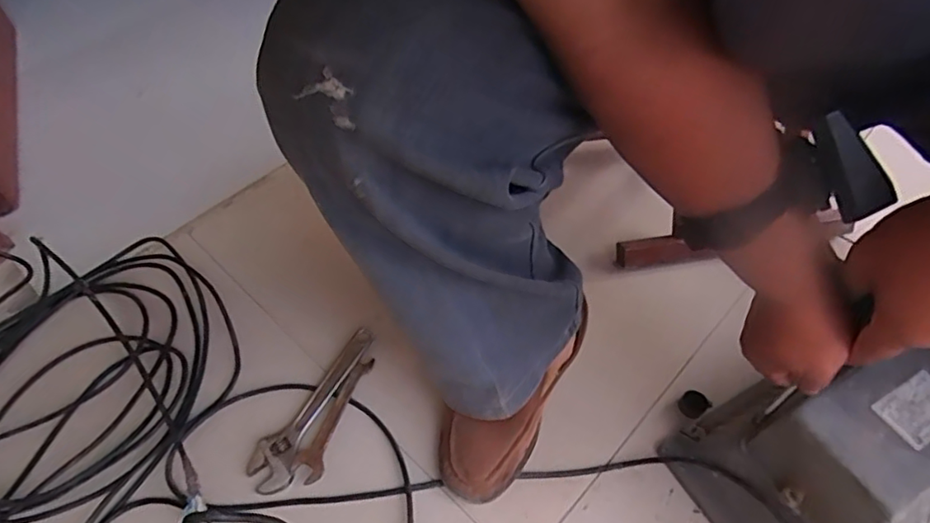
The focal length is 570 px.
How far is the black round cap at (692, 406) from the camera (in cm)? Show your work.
Opposite edges: (682, 414), (704, 394)
Actual size across the line of sight ≈ 3.1 cm
Apparent size = sqrt((704 - 682)^2 + (414 - 394)^2) = 30 px
Distance from the camera = focal length * actual size / apparent size = 570 * 3.1 / 30 = 58.9 cm
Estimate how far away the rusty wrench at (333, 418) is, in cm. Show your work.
Opposite edges: (359, 363), (303, 483)
Actual size across the line of sight ≈ 14.0 cm
Apparent size = sqrt((359 - 303)^2 + (483 - 363)^2) = 132 px
Distance from the camera = focal length * actual size / apparent size = 570 * 14.0 / 132 = 60.5 cm
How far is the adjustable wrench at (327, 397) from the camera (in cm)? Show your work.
Opposite edges: (374, 358), (256, 492)
Actual size across the line of sight ≈ 19.1 cm
Apparent size = sqrt((374 - 256)^2 + (492 - 358)^2) = 179 px
Distance from the camera = focal length * actual size / apparent size = 570 * 19.1 / 179 = 60.8 cm
